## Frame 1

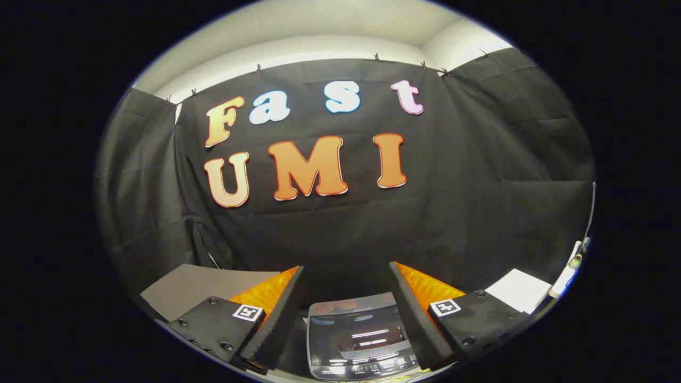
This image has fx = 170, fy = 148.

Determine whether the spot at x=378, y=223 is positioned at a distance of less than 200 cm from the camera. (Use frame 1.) yes
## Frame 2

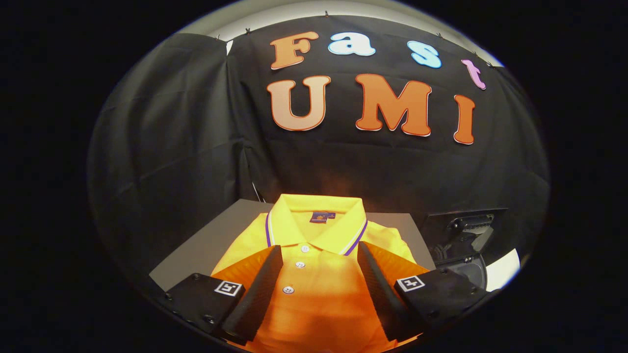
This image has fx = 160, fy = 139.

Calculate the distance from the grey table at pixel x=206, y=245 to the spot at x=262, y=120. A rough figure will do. 72 cm
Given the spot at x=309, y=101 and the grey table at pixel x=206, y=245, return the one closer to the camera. the grey table at pixel x=206, y=245
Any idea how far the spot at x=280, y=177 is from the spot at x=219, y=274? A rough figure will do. 82 cm
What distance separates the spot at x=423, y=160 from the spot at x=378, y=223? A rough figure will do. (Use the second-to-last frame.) 47 cm
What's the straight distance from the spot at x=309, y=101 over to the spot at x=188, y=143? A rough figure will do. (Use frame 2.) 59 cm
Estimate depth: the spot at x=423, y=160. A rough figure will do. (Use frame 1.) 87 cm
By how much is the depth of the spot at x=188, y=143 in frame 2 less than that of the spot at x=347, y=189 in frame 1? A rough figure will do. 36 cm
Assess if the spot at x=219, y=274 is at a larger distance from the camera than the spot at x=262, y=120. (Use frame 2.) no
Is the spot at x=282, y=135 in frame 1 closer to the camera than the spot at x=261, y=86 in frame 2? no
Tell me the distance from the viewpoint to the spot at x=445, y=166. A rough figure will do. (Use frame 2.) 63 cm
